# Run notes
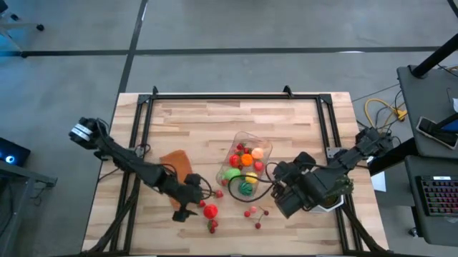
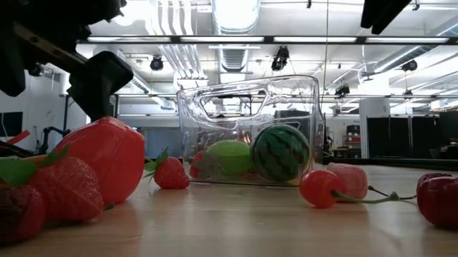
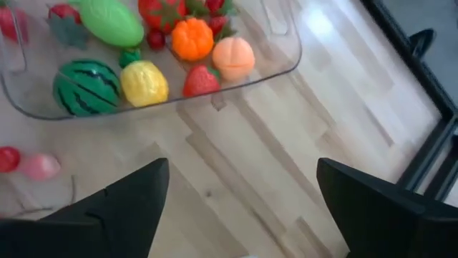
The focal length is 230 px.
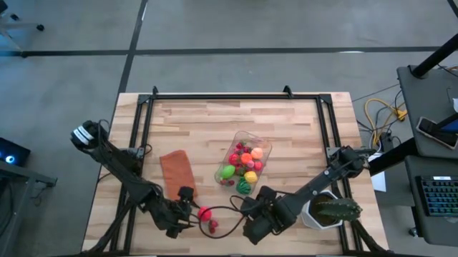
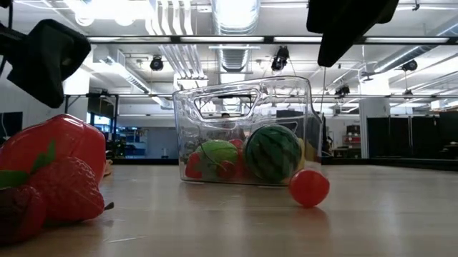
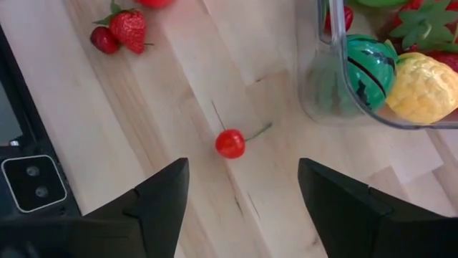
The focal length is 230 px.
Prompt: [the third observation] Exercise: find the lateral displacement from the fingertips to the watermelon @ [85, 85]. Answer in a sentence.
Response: My estimate is 14.4 cm left.

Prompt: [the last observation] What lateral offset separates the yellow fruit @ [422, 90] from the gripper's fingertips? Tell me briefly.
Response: 13.0 cm right or so.

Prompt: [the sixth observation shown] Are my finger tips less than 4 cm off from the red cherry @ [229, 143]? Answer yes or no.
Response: no

